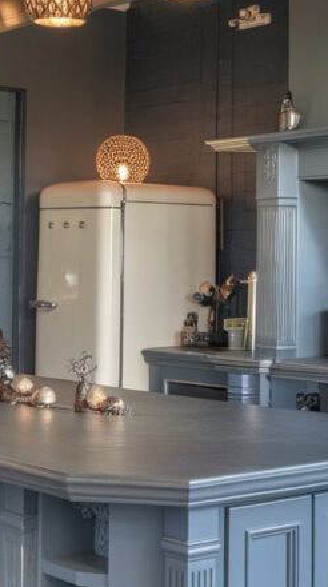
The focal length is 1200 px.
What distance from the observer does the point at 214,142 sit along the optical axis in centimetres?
658

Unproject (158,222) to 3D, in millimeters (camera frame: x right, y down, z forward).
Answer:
(-34, -403, 6766)

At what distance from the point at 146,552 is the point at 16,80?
16.9 ft

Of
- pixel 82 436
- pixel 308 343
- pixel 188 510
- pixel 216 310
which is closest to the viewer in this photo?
pixel 188 510

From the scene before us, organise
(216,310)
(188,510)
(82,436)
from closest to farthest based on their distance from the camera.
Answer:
(188,510) < (82,436) < (216,310)

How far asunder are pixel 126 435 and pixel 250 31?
4.12 metres

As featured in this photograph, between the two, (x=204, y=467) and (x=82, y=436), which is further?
(x=82, y=436)

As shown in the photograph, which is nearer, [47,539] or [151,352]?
[47,539]

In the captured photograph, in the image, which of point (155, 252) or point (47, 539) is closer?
point (47, 539)

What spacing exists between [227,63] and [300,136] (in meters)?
1.50

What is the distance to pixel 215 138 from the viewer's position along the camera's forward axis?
707 cm

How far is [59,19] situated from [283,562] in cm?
171

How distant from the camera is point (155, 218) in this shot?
6767 millimetres

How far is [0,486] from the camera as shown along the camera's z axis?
2.90 metres

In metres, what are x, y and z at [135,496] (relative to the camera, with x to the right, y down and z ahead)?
(-0.06, 0.42, 2.48)

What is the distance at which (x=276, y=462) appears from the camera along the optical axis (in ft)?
8.88

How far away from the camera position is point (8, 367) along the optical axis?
13.8 feet

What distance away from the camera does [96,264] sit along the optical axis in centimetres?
663

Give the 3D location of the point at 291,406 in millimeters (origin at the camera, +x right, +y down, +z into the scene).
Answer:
(602, 532, 5654)

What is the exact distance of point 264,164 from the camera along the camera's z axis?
19.3 ft

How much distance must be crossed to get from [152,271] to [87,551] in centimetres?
399

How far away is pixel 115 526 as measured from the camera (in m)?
2.60

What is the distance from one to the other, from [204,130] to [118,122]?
849mm
